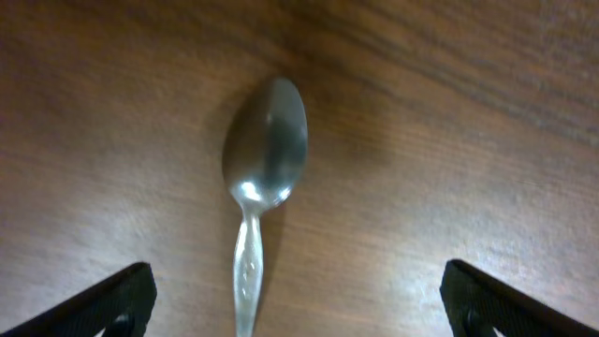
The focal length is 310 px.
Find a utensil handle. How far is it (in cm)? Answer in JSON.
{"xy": [248, 262], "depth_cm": 12.1}
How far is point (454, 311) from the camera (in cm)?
8.8
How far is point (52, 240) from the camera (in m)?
0.130
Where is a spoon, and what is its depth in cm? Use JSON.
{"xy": [265, 150], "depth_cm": 9.9}
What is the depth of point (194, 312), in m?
0.145
